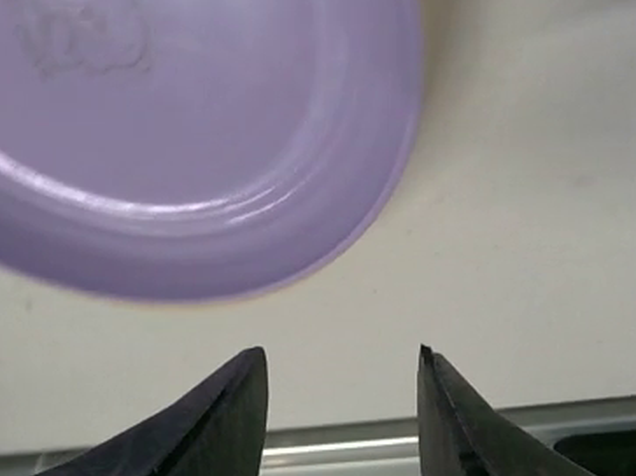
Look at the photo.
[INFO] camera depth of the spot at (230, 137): 242 millimeters.
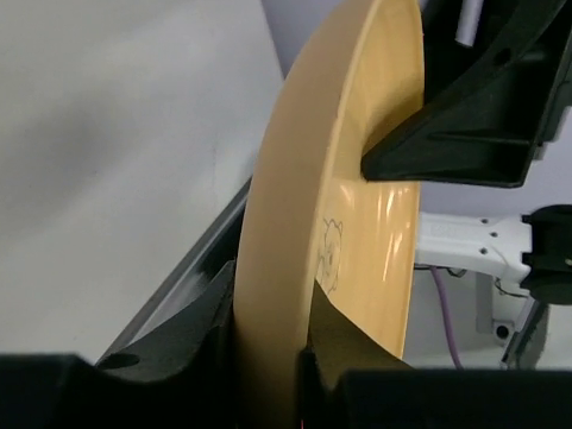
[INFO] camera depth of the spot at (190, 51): 533 millimeters.
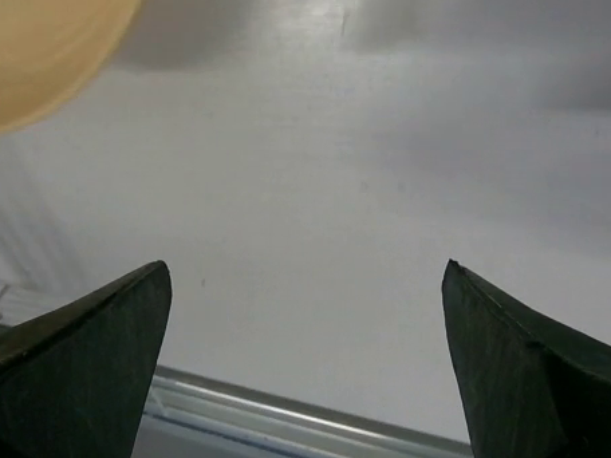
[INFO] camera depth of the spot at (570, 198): 197 millimeters.
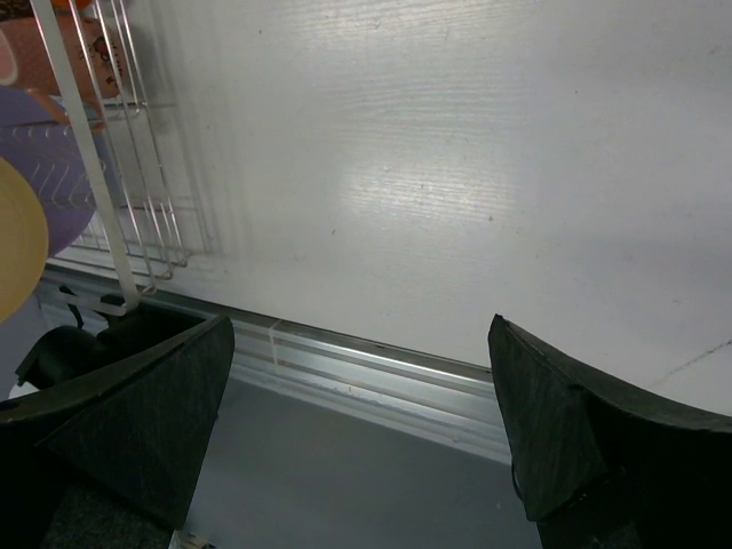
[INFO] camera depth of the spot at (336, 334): 471 millimeters.
